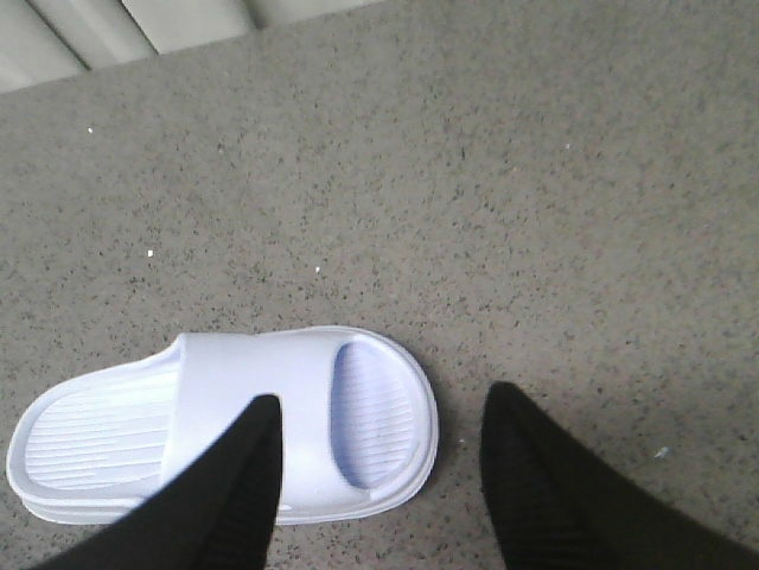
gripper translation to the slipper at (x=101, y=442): left: 15.1 centimeters, down: 12.6 centimeters and forward: 16.8 centimeters
